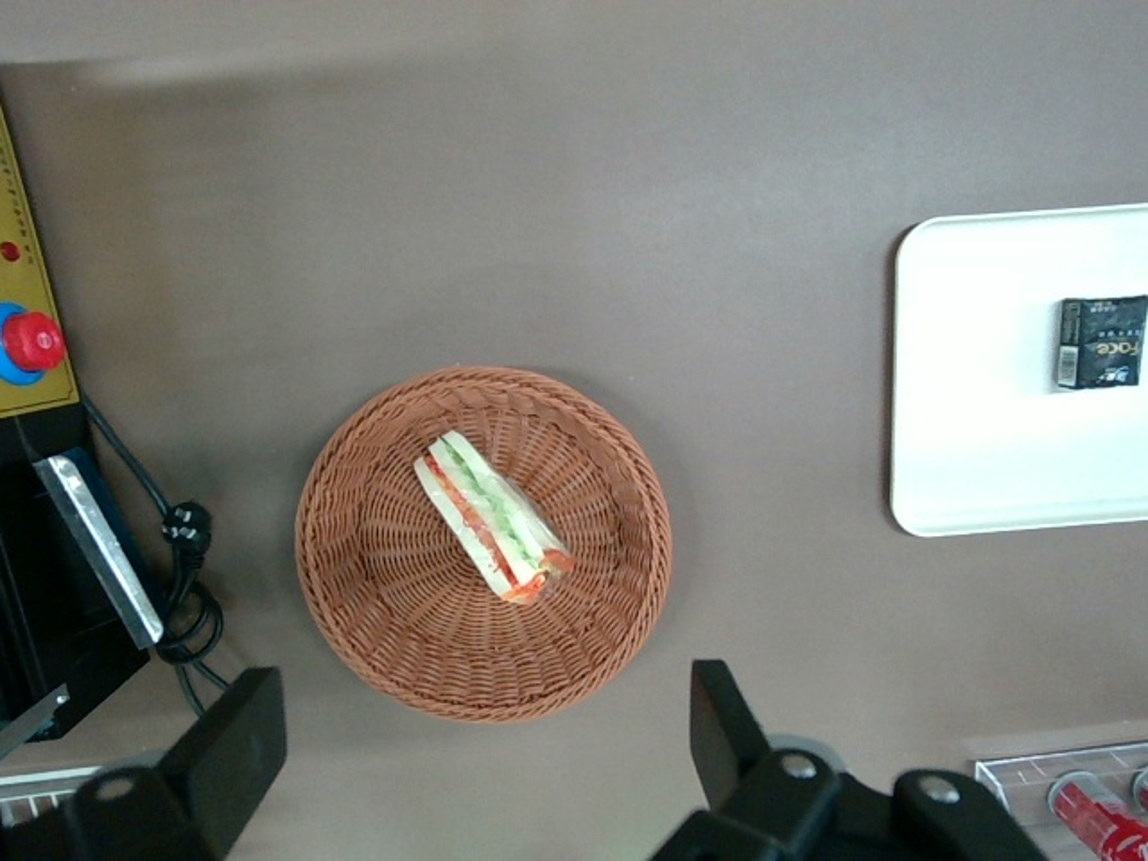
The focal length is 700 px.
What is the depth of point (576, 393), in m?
0.52
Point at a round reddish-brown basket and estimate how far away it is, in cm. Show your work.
Position in the image: (377, 610)
Edges: (295, 545), (671, 545)
Span in pixels = 671 - 295 = 376 px
True span ≈ 29.3 cm
Depth = focal length · true span / span in pixels = 700 · 29.3 / 376 = 54.5 cm
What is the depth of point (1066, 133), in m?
0.54
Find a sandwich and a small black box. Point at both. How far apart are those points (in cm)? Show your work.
Sandwich: pixel (495, 517), depth ≈ 50.0 cm
Small black box: pixel (1102, 343), depth ≈ 54.9 cm
Difference in the image plane ≈ 49.3 cm
Depth difference = 54.9 - 50.0 = 4.9 cm
Straight-line distance = √(difference in the image plane² + depth difference²) = √(49.3² + 4.9²) = 49.5 cm
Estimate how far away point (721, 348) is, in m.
0.57
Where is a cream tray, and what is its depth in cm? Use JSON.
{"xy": [985, 395], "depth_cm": 58.3}
